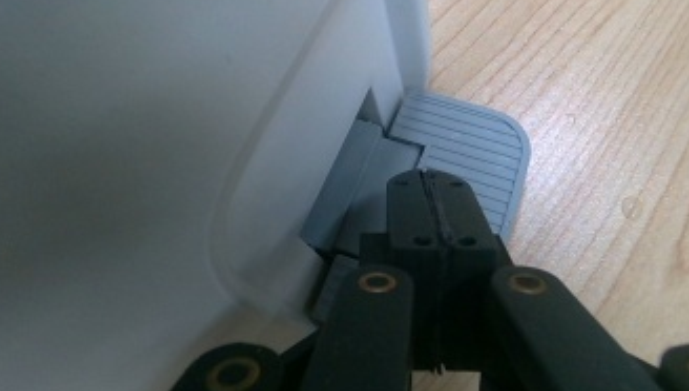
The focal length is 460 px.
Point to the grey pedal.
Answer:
[463,156]

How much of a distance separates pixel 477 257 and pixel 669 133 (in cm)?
8.5

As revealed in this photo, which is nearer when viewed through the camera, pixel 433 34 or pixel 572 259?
pixel 572 259

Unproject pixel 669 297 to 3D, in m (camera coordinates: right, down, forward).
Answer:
(0.077, 0.024, 0.103)

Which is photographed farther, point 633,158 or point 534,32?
point 534,32

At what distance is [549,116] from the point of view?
0.127m

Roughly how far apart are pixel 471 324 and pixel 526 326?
0.71 inches

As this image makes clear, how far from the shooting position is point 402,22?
3.92 inches

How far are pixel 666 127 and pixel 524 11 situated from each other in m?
0.057

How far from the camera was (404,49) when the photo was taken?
0.108 m

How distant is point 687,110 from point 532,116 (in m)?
0.042

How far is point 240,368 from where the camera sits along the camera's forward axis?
5.8 centimetres

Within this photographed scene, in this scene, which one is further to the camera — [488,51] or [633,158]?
[488,51]

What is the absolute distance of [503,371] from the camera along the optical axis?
0.066 meters

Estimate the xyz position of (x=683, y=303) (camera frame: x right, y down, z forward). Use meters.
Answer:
(0.080, 0.026, 0.102)

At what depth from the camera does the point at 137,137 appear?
49mm

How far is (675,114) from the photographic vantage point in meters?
0.118

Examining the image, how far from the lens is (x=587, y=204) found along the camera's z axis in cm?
11.5
